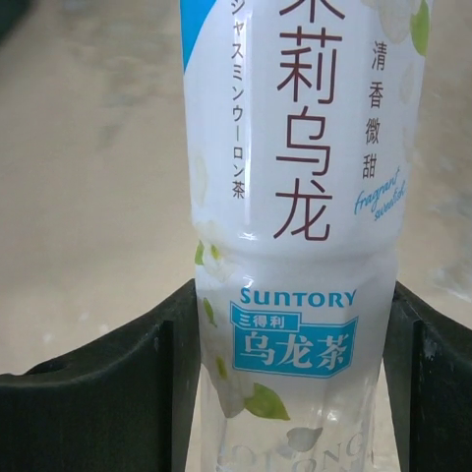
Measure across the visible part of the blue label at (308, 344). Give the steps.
True span ≈ 3.1 cm
Edges: (233, 336), (352, 350)
Span in the image = √((352 - 233)² + (350 - 336)²) = 120 px
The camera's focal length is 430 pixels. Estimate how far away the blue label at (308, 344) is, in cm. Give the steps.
Depth = focal length · true span / span in the image = 430 · 3.1 / 120 = 11.1 cm
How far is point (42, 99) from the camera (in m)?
0.307
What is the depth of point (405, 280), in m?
0.231
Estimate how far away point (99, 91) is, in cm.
28.5
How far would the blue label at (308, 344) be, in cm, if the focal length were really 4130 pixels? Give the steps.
Depth = focal length · true span / span in the image = 4130 · 3.1 / 120 = 106.7 cm
